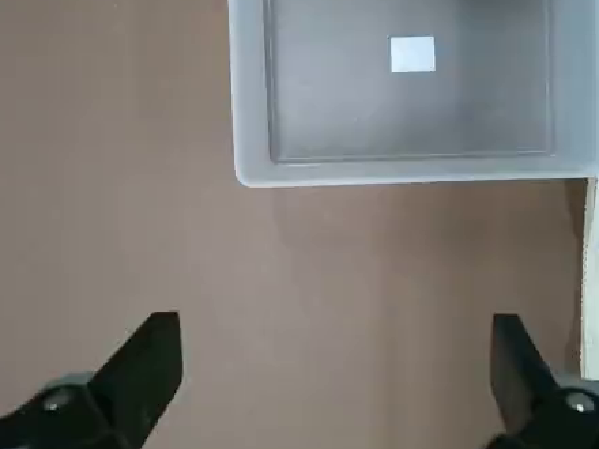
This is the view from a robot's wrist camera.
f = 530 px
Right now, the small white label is 430 millimeters from the gripper tips.
